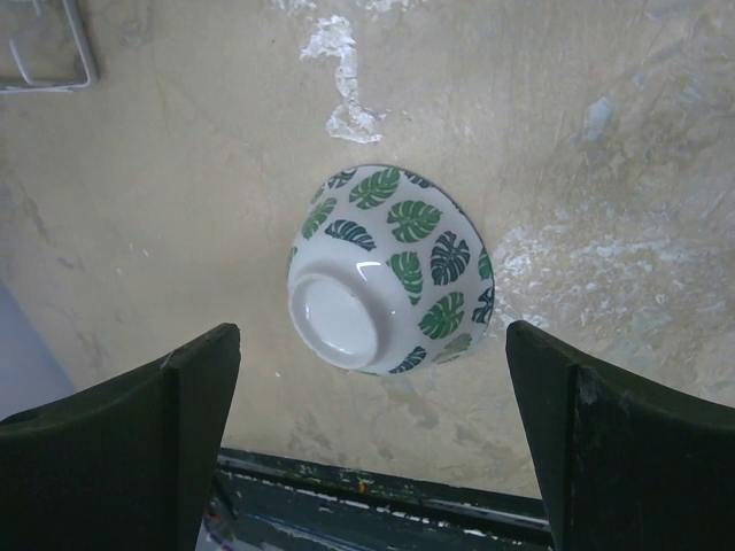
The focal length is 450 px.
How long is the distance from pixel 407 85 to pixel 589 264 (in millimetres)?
112

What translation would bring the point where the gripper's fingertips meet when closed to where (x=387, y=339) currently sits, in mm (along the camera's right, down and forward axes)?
(7, 11, 60)

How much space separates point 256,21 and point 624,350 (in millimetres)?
241

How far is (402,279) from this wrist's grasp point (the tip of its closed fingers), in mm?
54

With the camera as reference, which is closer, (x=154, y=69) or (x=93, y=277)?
(x=154, y=69)

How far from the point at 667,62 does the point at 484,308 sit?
0.408 feet

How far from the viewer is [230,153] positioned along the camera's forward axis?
0.284 m

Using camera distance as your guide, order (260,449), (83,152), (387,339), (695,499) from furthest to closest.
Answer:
1. (260,449)
2. (83,152)
3. (387,339)
4. (695,499)

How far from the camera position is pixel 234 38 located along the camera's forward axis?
9.49 inches

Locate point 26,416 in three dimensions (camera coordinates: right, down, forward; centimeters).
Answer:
(-5.8, 2.2, 7.4)

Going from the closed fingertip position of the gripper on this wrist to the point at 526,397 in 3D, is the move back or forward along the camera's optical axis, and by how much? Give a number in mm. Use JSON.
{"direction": "back", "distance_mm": 20}

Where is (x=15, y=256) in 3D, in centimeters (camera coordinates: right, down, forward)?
(-49.4, -3.5, 61.1)

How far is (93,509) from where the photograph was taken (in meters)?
0.073

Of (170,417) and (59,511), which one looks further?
(170,417)

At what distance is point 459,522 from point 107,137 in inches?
15.81

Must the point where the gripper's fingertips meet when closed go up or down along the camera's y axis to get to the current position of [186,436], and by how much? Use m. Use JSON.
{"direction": "down", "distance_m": 0.021}

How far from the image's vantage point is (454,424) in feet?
0.938

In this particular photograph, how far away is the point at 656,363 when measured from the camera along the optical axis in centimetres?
19.7

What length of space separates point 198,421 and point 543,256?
0.517 ft

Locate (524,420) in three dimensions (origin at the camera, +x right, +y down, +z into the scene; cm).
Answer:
(4.4, 4.1, 13.3)

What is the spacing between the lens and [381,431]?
33.2 cm

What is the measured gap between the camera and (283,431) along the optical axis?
41.7 centimetres

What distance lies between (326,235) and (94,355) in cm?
55.7

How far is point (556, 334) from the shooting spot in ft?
0.713

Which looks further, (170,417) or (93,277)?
(93,277)

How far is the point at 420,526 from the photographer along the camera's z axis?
0.356m

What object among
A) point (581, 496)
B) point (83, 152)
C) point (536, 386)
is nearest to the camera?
point (581, 496)
